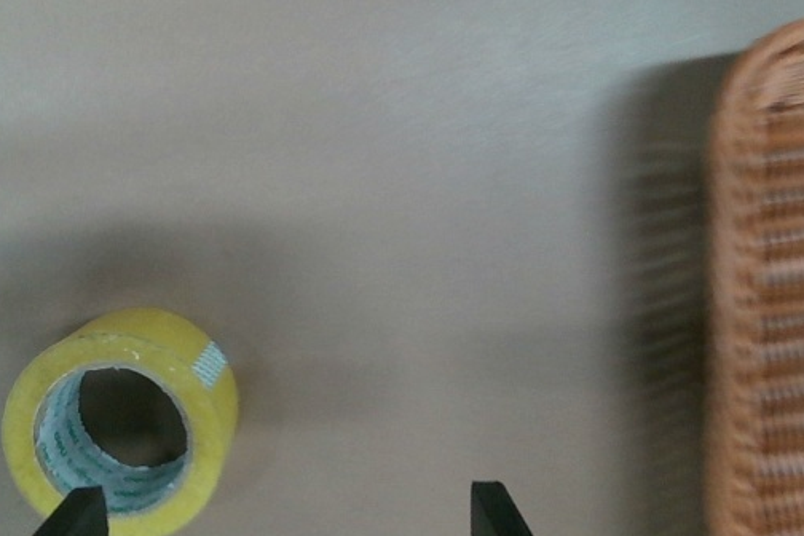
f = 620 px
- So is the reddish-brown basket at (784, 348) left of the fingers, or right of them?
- right
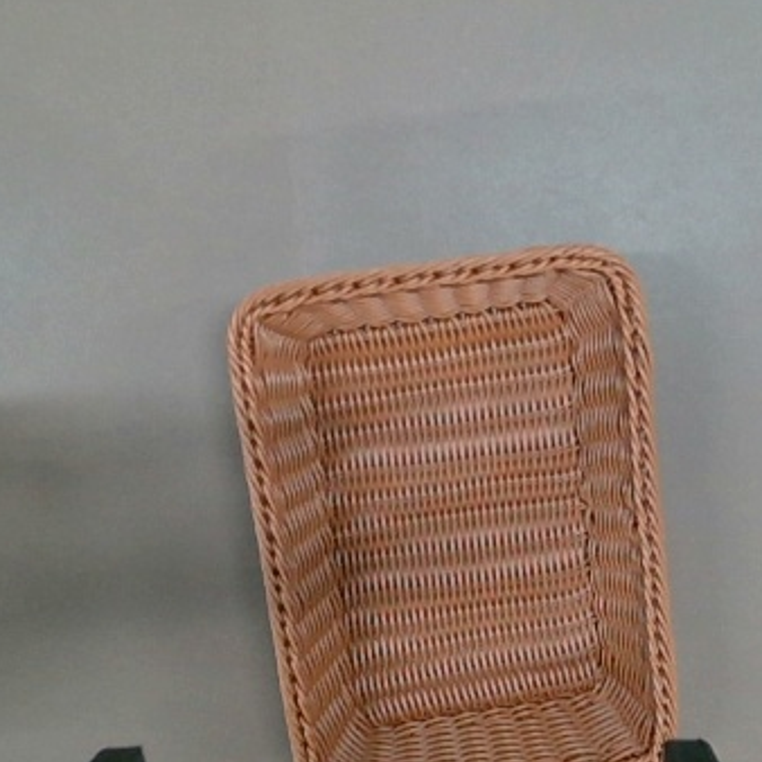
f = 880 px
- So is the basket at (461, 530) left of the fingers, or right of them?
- right
